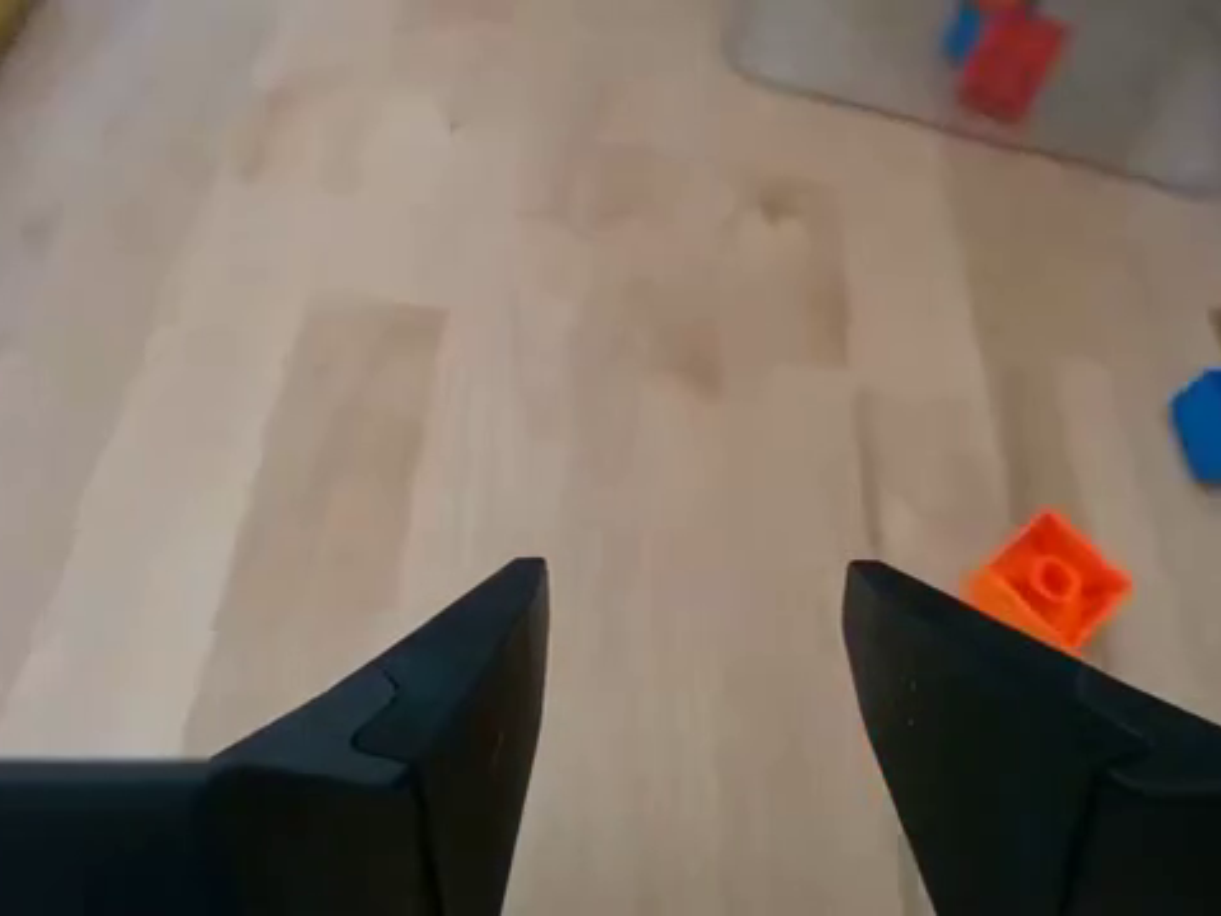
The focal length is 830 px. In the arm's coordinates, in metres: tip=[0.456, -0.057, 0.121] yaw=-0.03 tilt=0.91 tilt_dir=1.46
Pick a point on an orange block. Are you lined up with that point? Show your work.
Orange block: at (1049, 583)
Going straight down, the gripper lands at: (612, 792)
Error right in the image ~ 0.122 m
Error up in the image ~ 0.054 m
Image right, in the arm's axes = (cos(yaw), sin(yaw)) = (cos(-0.03), sin(-0.03)) = (1.000, -0.030)
Image up, in the arm's axes = (-sin(yaw), cos(yaw)) = (0.030, 1.000)
Move = error right * image right + error up * image up = 0.122 * (1.000, -0.030) + 0.054 * (0.030, 1.000) = (0.124, 0.050) m
Goal = tip + move = (0.456, -0.057) + (0.124, 0.050) = (0.580, -0.007) m
Length of the move = sqrt(0.124**2 + 0.050**2) = 0.134 m
Lined up (within 0.02 m)? 0.134 >= 0.02, so no
